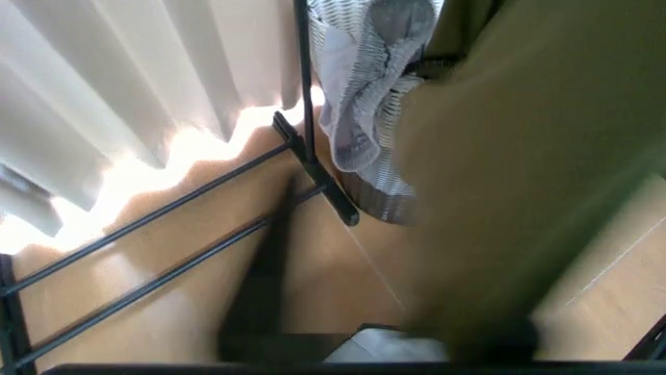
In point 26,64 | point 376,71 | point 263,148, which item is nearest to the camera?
point 376,71

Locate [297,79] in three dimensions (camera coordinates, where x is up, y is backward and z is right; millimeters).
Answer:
(274, -871, -81)

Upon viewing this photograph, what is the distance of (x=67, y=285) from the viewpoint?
0.742 meters

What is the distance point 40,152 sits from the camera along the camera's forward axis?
64.4 centimetres

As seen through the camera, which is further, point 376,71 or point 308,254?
point 308,254

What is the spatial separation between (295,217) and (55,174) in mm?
505

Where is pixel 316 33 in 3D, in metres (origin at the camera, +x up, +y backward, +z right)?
(0.225, -0.499, -0.017)

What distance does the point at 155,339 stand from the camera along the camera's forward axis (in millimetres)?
695

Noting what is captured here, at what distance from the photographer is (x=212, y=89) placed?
752 mm

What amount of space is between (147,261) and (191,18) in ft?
1.737

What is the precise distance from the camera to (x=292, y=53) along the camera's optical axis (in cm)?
80.2

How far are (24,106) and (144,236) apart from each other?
1.136 feet

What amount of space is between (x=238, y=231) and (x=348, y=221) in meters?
0.260

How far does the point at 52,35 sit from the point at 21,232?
1.575 ft

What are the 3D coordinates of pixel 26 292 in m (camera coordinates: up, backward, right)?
(-0.231, -0.736, -0.658)

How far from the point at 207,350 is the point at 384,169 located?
1.671 ft

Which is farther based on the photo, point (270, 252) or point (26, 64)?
point (270, 252)

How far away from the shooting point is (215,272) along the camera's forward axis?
761 millimetres

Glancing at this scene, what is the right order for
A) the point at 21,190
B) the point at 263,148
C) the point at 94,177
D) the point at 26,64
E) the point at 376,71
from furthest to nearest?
the point at 263,148, the point at 94,177, the point at 21,190, the point at 26,64, the point at 376,71

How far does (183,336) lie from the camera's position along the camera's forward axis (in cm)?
69.8

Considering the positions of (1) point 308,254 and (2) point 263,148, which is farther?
(2) point 263,148

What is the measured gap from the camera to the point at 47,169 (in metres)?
0.670

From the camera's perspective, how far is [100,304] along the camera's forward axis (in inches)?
28.64
